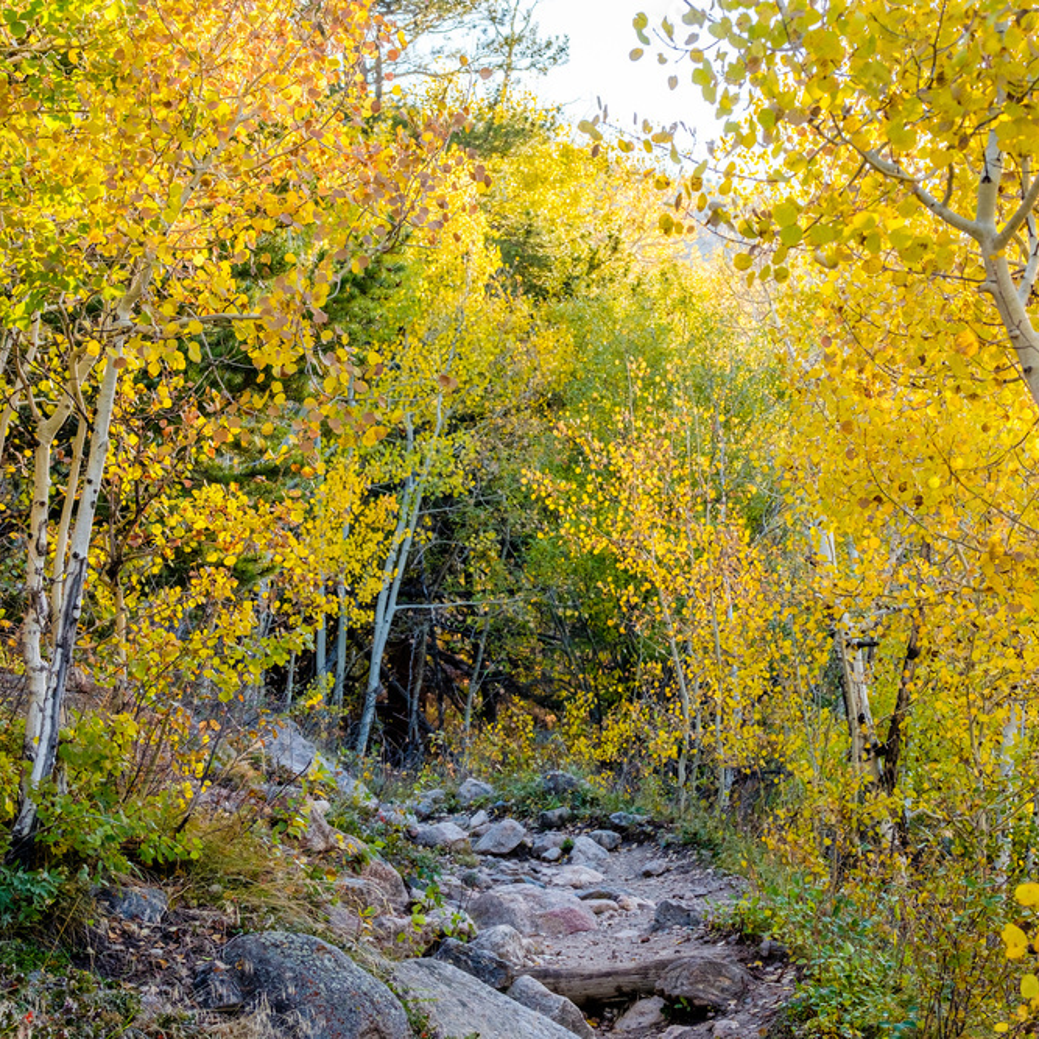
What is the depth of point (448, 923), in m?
6.61
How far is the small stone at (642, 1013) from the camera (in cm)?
627.7
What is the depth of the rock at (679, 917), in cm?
831.2
